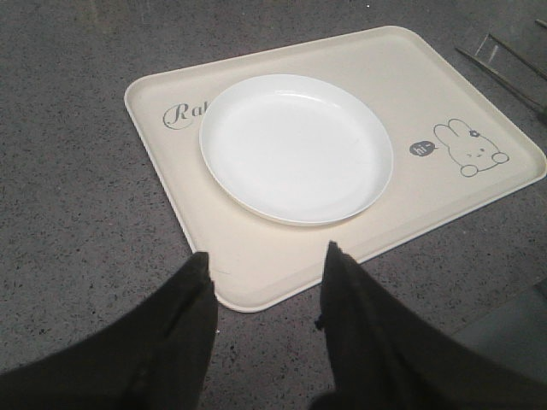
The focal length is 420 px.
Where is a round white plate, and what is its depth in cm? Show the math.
Position in the image: (301, 153)
Edge pixels: (201, 123), (390, 176)
Size in pixels = √((390 - 201)² + (176 - 123)²) = 196 px
Physical size ≈ 18.0 cm
Depth = focal length · physical size / size in pixels = 420 · 18.0 / 196 = 38.6 cm
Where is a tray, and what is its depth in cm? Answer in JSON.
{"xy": [462, 157], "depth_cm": 43.1}
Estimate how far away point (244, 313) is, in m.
0.308
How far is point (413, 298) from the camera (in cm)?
33.4
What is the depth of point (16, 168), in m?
0.356
